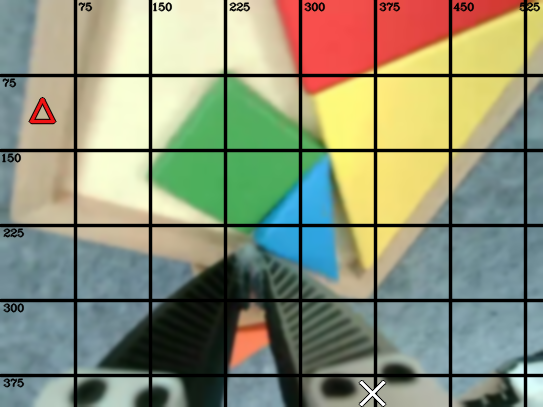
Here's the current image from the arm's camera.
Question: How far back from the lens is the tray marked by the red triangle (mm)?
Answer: 93 mm

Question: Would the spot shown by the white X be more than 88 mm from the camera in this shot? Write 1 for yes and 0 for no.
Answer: 0

